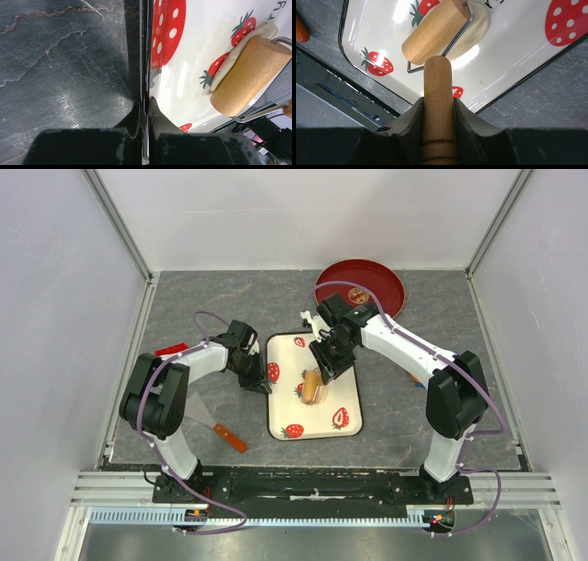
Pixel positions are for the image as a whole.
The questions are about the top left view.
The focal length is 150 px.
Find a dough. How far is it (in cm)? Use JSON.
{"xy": [237, 51], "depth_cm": 16.6}
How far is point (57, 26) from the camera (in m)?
0.080
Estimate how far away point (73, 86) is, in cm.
10.8
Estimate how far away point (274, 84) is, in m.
0.360
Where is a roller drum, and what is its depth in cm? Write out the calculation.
Location: (251, 75)
Edges: (235, 62), (262, 88)
Apparent size = √((262 − 235)² + (88 − 62)²) = 37 px
True size ≈ 4.1 cm
Distance = focal length × true size ÷ apparent size = 150 × 4.1 ÷ 37 = 16.6 cm
